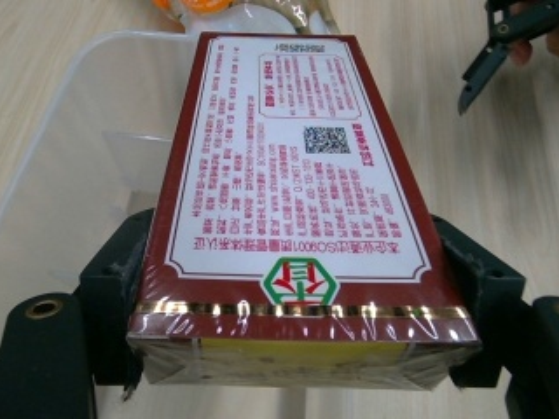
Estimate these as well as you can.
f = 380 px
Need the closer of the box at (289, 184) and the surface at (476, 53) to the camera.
The box at (289, 184)
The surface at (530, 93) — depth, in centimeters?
About 31.7 centimeters
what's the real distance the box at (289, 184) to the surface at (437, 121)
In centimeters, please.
About 25.5 centimeters
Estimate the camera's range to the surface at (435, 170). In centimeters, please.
About 27.5 centimeters
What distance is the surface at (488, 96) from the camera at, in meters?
About 0.312 meters
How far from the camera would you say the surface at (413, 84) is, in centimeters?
About 31.1 centimeters
